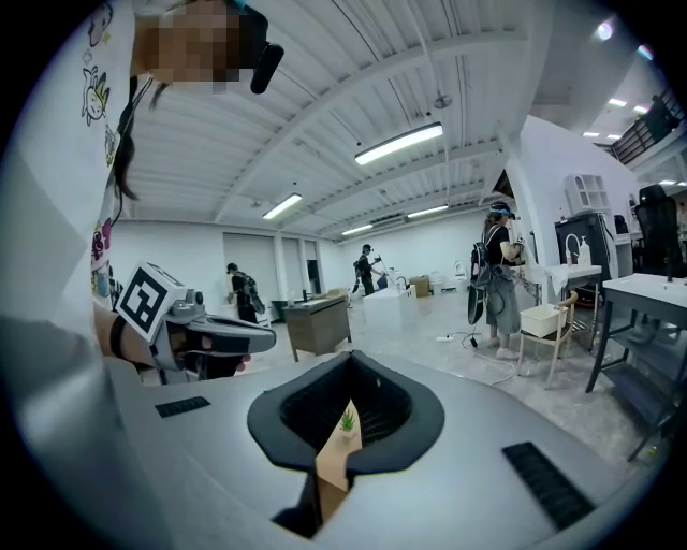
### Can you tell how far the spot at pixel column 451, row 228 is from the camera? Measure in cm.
468 cm.

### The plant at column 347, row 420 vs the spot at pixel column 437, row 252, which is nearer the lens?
The plant at column 347, row 420.

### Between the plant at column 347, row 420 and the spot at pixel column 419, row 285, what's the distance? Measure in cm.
494 cm.

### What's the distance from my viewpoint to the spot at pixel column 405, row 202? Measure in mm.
4115 mm.

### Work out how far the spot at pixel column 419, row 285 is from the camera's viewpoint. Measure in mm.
4908 mm.

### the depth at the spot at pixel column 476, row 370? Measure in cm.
116 cm.

